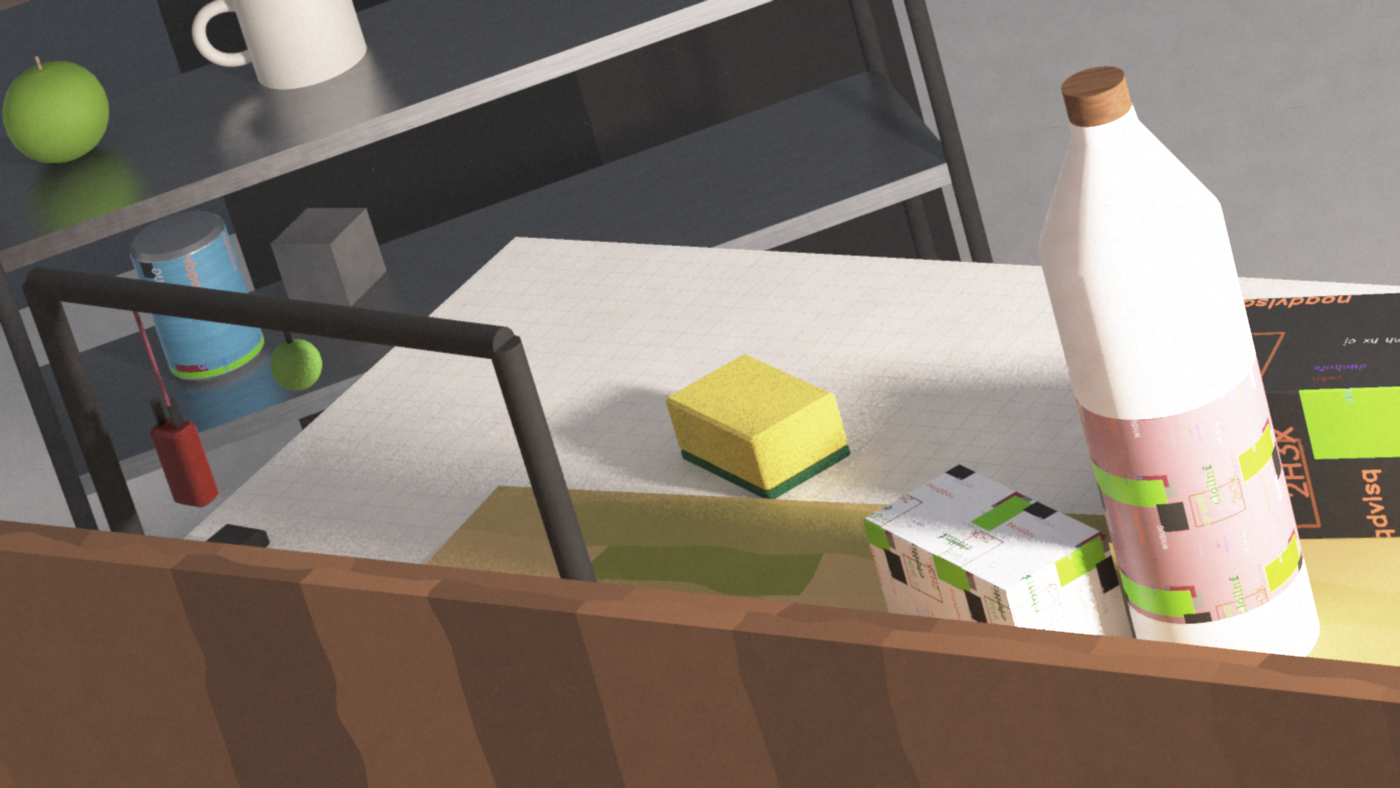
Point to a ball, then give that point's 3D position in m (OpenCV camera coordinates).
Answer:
(296, 365), at (-0.205, -0.015, 2.534)

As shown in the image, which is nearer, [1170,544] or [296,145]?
[1170,544]

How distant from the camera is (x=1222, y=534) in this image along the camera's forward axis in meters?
2.360

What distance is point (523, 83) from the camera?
11.863 ft

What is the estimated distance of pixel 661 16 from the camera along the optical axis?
3624mm

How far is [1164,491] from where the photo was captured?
234.9 centimetres

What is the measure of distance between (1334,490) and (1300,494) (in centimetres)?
1.8

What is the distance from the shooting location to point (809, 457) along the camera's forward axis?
2.693 meters

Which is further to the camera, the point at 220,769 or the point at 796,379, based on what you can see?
the point at 796,379

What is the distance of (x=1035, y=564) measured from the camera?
7.872 feet

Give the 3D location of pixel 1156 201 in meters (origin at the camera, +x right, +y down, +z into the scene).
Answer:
(0.211, -0.089, 2.296)

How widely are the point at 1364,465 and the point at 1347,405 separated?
0.035m

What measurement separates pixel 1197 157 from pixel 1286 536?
260.5cm

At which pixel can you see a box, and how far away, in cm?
(994, 559), 241.4 cm

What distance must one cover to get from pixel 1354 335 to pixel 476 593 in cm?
78.0

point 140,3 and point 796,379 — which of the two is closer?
point 796,379

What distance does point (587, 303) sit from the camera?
9.699 feet

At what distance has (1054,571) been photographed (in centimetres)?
239.7

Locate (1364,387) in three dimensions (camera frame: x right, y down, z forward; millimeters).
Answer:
(326, -3, 2444)
